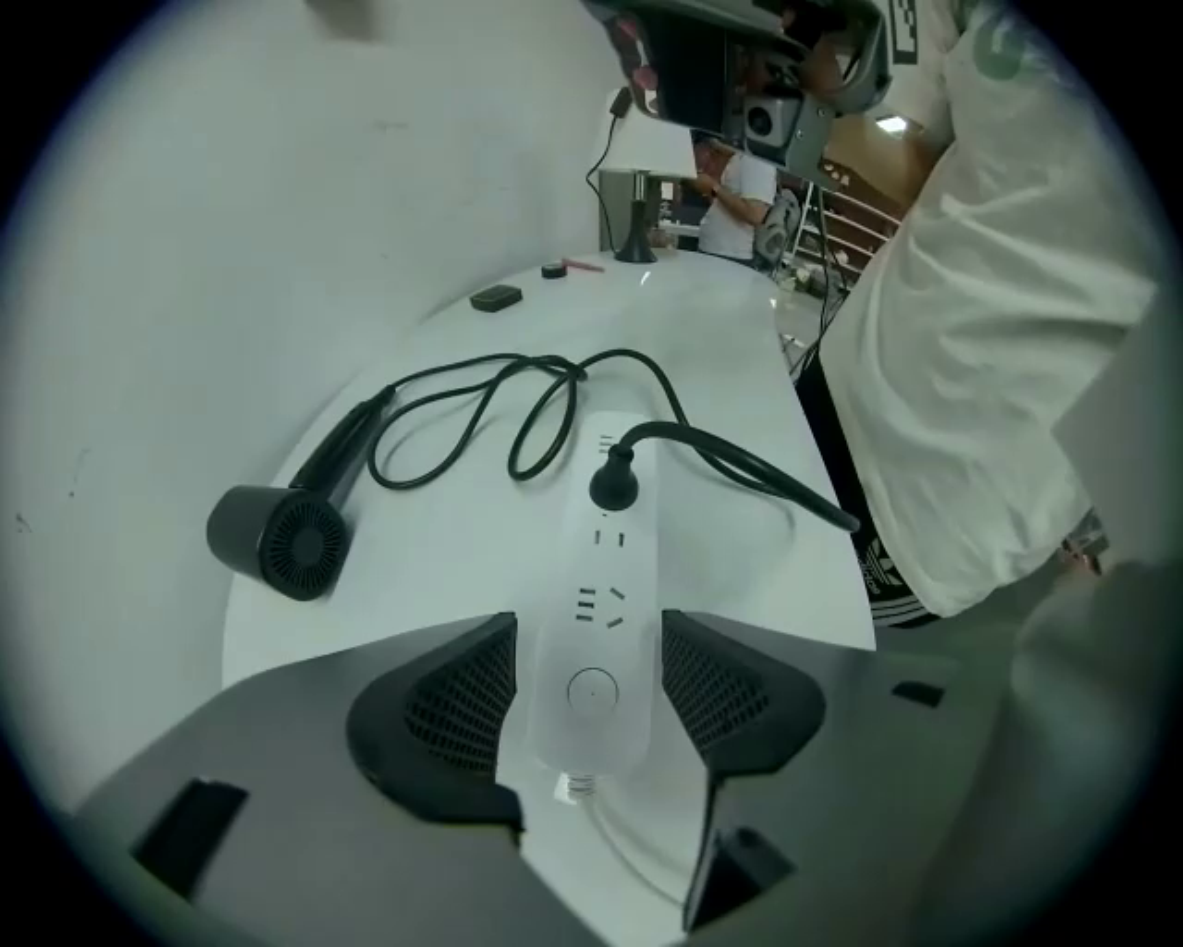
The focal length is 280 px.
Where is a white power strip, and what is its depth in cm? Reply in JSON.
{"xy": [594, 681], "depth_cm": 11.1}
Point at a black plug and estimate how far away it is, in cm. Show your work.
Location: (614, 491)
Opposite edges: (601, 508), (633, 458)
Apparent size = √((633 − 601)² + (508 − 458)²) = 59 px
Real size ≈ 3.3 cm
Depth = focal length × real size / apparent size = 280 × 3.3 / 59 = 15.7 cm
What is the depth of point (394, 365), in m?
0.303
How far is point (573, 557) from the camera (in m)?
0.142
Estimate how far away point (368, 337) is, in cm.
30.3
